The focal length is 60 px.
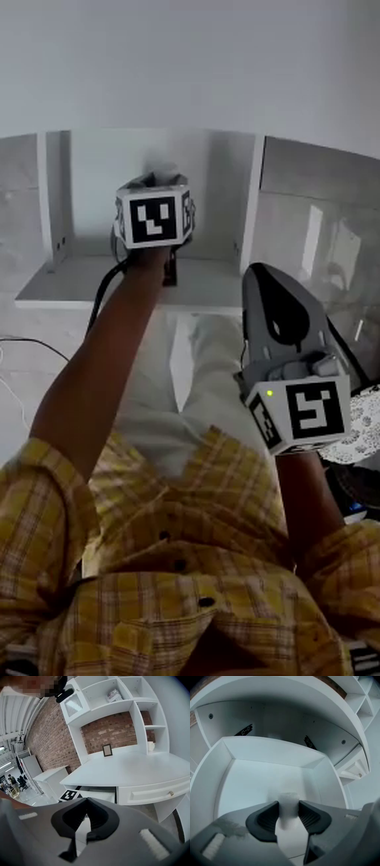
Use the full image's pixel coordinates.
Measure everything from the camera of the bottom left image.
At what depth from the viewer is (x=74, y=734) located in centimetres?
56.5

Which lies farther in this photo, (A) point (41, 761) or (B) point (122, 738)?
(A) point (41, 761)

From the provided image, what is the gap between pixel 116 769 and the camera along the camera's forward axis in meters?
0.351

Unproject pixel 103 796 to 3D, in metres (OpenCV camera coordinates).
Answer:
(0.053, 0.159, 0.342)

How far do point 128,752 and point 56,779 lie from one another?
1.173 meters

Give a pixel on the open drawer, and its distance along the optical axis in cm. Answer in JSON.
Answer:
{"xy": [97, 795], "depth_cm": 35.3}

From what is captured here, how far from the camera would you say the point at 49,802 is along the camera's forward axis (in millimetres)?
1153

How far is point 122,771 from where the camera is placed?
0.306m

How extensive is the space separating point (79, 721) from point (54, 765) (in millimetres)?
1299

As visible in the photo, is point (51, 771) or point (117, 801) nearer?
point (117, 801)

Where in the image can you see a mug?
(151, 746)

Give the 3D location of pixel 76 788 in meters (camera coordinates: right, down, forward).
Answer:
(-0.178, 0.176, 0.530)

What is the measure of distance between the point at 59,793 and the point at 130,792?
105.4 cm

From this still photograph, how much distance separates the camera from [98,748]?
815mm

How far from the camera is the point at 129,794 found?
0.774 ft

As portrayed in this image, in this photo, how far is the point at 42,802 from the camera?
3.790ft

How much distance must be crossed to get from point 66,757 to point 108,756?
0.847 meters

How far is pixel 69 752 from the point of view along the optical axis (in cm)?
99.2

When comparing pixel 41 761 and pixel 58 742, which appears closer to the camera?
pixel 58 742
